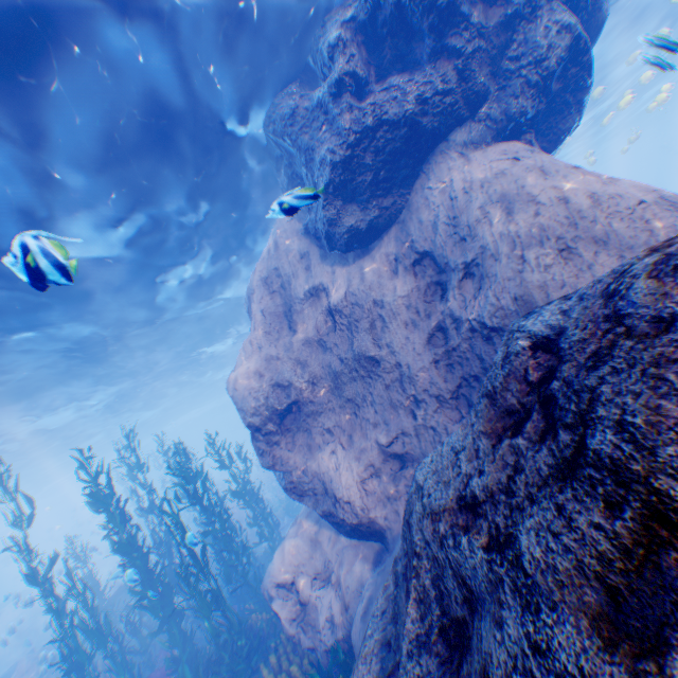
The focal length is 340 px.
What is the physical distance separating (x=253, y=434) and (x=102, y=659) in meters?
12.5

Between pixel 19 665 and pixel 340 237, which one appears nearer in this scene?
pixel 340 237

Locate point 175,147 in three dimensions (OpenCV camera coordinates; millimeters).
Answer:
(-4047, -4728, 8383)

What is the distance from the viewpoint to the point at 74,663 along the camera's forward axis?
896cm

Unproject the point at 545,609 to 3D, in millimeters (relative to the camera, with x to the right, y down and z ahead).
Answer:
(941, 1237, 1549)

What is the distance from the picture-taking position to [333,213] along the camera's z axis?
7.61 metres

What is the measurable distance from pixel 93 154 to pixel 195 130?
7.53 feet

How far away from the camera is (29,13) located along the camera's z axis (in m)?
4.95

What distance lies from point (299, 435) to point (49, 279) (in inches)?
239

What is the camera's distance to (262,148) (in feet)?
33.0

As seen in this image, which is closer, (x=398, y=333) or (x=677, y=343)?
(x=677, y=343)

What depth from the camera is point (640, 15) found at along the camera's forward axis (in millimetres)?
15617

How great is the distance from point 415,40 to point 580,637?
850 cm

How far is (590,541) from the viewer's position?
1.48 metres

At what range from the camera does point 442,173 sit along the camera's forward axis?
22.1 feet

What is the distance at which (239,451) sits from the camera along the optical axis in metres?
15.3

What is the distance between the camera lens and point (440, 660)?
7.66 ft

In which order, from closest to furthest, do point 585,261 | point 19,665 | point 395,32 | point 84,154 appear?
point 585,261
point 395,32
point 84,154
point 19,665

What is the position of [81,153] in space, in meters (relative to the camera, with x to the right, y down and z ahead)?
(-5.50, -3.96, 7.22)

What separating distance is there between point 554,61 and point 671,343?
7115 mm

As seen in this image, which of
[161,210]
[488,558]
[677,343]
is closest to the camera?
[677,343]

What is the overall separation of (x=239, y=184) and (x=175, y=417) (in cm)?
5111

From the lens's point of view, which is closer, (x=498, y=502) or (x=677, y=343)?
(x=677, y=343)
